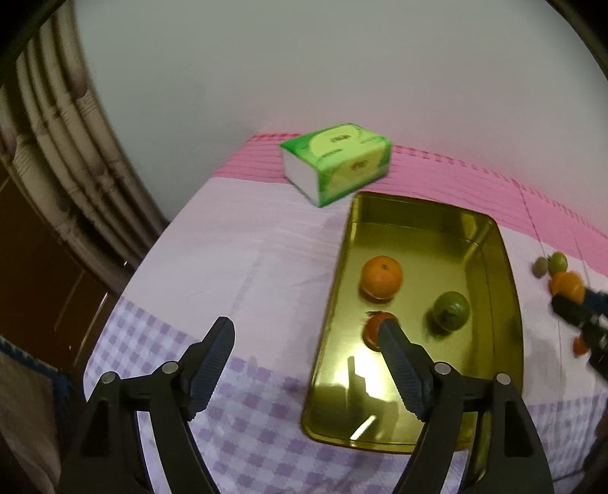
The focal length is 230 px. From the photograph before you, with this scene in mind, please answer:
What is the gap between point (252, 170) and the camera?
0.367 m

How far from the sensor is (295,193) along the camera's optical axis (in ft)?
1.045

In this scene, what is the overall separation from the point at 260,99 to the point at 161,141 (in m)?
0.396

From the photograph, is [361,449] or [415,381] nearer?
[415,381]

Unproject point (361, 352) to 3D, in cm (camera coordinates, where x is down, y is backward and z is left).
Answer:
(8.2, -18.8, -4.9)

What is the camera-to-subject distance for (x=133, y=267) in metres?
0.840

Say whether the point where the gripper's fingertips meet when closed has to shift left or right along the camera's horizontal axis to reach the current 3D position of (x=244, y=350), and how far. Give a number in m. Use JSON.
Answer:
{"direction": "left", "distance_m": 0.055}

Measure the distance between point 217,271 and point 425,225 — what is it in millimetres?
246

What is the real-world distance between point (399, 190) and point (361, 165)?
0.229 ft

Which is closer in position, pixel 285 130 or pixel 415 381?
pixel 415 381

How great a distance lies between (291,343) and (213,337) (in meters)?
0.128

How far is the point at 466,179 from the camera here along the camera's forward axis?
0.308 metres

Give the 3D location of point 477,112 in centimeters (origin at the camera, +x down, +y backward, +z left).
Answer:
(-24.3, -25.5, -29.0)

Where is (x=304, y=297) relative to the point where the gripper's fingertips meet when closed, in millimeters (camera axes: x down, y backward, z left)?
(4, -94, 0)

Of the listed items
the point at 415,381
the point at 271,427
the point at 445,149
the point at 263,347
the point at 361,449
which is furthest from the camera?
the point at 445,149

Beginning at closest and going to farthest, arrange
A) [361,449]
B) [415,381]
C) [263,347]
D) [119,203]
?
[415,381], [361,449], [263,347], [119,203]

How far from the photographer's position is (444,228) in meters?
0.243

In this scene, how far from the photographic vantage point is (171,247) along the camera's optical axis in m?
0.284

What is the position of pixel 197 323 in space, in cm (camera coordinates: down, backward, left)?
(6.9, -21.7, 11.1)

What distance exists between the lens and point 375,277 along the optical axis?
0.652 ft

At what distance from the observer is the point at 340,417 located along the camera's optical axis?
0.514 ft

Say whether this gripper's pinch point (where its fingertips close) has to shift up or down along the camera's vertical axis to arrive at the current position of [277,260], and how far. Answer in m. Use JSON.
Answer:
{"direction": "up", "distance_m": 0.031}

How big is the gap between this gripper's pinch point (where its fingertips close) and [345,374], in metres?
0.087

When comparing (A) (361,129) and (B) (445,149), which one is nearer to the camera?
(A) (361,129)

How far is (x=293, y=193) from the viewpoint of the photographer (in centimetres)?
31.9

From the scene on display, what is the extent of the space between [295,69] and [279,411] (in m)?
0.488

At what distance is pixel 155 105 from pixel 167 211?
1.704 ft
